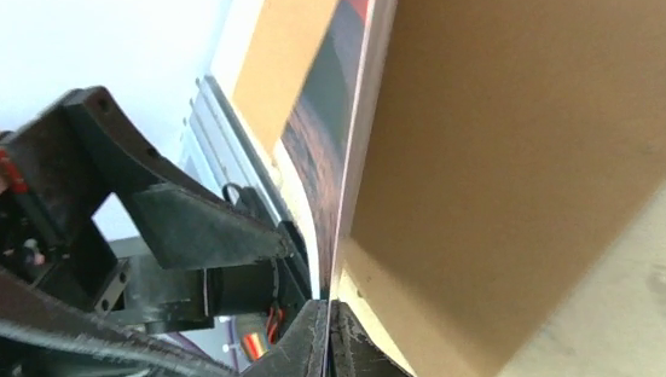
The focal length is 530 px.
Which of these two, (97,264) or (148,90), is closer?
(97,264)

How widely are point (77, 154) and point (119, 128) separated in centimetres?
2.1

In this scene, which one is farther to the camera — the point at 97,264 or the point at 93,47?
the point at 93,47

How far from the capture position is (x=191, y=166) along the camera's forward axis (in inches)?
26.15

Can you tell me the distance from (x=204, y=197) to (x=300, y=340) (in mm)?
159

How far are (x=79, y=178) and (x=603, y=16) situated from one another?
10.06 inches

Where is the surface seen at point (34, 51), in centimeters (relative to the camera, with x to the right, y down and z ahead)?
(-31.0, -14.2, 55.2)

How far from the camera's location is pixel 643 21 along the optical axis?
0.238 meters

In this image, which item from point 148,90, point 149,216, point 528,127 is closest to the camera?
point 149,216

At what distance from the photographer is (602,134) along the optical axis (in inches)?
9.78

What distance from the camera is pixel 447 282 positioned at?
31.7cm

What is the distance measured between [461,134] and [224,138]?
337mm

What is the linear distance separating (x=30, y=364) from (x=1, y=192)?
0.069 metres

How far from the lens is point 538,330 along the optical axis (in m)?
0.268

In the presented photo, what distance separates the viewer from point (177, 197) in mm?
249

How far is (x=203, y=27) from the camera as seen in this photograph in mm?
614

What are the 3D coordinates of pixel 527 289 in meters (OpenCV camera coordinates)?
(0.103, 0.054, 0.274)

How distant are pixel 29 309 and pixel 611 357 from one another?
244mm

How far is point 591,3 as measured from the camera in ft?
0.846

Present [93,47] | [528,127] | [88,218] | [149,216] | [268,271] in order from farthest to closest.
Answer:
[93,47] > [268,271] > [528,127] > [149,216] > [88,218]

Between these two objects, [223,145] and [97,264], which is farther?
[223,145]

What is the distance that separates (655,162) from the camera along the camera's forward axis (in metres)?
0.229

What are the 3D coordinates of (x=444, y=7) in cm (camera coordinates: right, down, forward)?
(7.0, -11.3, 33.6)
